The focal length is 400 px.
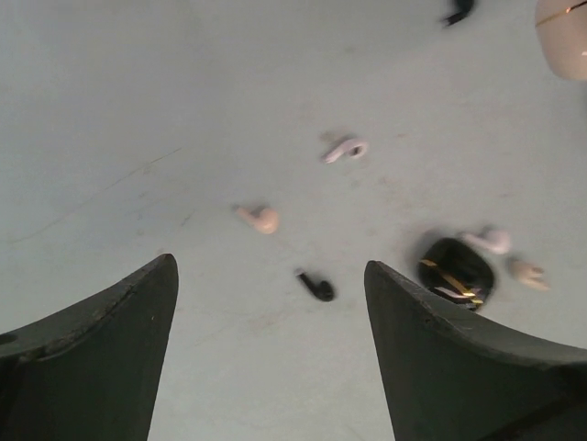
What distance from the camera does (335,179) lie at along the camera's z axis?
0.298 metres

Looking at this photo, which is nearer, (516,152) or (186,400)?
(186,400)

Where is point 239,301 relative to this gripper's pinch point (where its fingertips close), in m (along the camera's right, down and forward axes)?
(-0.029, 0.041, 0.139)

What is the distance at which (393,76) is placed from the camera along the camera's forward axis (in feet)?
1.004

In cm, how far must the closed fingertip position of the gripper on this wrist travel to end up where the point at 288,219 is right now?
14.6

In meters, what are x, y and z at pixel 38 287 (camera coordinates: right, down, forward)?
(-0.187, 0.049, 0.278)

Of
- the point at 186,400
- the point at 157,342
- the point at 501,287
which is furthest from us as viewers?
the point at 501,287

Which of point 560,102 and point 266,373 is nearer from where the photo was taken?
point 266,373

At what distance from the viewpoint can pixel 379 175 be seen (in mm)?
300

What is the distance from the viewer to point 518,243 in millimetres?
304

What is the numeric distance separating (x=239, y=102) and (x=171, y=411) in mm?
233

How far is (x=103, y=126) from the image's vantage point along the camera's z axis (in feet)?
0.947

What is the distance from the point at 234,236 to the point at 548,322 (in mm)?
243

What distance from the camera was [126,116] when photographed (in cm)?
29.0

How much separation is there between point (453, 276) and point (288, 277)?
11.5cm

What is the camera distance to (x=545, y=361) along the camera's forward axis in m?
0.054

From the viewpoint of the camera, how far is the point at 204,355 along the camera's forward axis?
0.930 feet

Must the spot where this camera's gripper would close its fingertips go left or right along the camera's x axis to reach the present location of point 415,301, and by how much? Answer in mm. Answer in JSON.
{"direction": "right", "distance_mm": 41}

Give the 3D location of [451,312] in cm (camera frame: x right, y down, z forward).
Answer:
(3.7, 2.2, 9.5)

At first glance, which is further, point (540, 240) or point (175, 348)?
point (540, 240)

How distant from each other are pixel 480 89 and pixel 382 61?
7.9 cm

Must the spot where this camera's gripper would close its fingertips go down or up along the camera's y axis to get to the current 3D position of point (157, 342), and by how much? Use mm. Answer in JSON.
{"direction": "down", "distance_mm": 24}

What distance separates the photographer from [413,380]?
0.100 m

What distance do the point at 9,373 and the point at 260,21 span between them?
0.990 ft

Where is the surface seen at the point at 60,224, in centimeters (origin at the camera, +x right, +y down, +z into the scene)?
(-17.3, 0.3, 28.2)

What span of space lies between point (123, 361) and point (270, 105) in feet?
0.766

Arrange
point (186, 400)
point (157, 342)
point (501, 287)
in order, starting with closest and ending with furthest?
point (157, 342), point (186, 400), point (501, 287)
